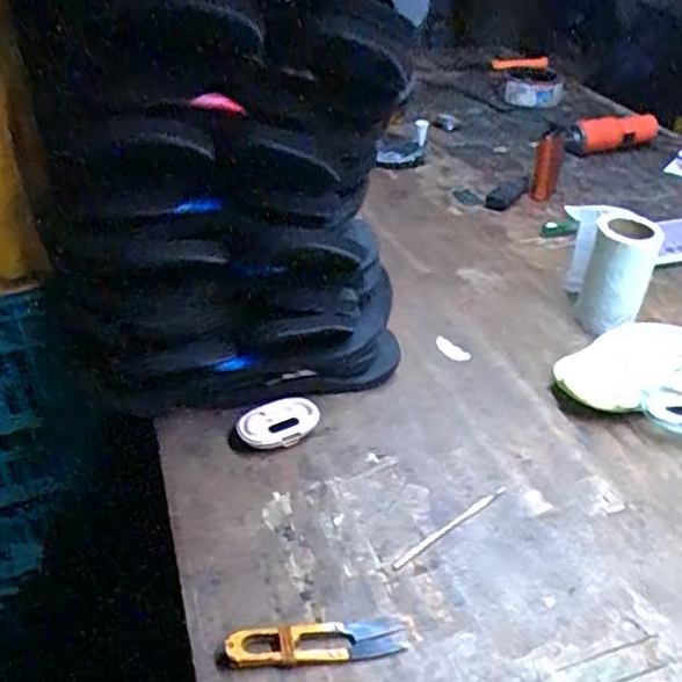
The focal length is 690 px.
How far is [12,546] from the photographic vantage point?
0.665 metres

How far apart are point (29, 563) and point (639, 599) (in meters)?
0.556

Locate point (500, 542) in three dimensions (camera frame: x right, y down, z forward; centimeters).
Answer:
(10.7, 13.5, 46.3)

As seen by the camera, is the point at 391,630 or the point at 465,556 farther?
the point at 465,556

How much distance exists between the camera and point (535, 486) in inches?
19.71

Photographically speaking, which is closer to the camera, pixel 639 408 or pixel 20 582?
pixel 639 408

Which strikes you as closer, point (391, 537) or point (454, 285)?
point (391, 537)

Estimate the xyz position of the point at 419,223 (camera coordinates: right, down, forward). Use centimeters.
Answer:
(9.3, -14.0, 81.8)

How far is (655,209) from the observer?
2.807ft

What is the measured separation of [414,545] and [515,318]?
0.293 meters

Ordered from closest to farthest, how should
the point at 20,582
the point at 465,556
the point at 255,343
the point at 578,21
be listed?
the point at 465,556
the point at 255,343
the point at 20,582
the point at 578,21

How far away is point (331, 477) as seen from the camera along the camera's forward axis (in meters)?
0.507

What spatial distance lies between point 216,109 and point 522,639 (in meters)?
0.376

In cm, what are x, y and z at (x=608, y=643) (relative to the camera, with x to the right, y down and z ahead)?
(15.6, 17.7, 40.4)

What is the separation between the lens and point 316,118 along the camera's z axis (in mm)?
443

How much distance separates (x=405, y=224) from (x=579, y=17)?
134.6 cm

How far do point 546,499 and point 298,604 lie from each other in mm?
192

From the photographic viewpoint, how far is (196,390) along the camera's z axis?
0.546 metres

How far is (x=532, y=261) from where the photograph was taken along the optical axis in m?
0.757

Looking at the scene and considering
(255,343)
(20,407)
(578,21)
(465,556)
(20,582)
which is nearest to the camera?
(465,556)

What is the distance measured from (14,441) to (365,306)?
0.328 metres

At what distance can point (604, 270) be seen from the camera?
617 millimetres

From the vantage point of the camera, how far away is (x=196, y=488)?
1.618 feet
